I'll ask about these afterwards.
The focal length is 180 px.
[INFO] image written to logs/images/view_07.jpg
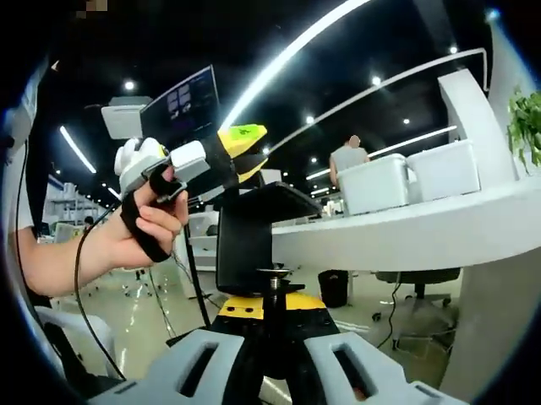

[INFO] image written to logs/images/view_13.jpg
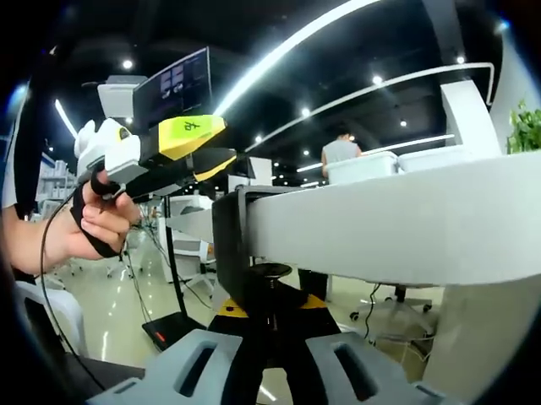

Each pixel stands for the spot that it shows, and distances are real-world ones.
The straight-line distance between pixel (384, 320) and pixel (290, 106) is 380.9 centimeters.
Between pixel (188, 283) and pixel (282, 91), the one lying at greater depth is pixel (282, 91).
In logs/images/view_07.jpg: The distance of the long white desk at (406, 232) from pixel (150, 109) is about 127.9 centimeters.
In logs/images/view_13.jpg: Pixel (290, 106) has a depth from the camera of 337.2 centimeters.
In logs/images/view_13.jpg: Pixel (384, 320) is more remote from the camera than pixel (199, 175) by 61.4 centimeters.
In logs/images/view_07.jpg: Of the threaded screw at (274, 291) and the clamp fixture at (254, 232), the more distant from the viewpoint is the clamp fixture.
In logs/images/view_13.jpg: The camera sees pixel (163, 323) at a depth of 73.8 centimeters.
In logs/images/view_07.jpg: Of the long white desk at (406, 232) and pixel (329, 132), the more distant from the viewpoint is pixel (329, 132).
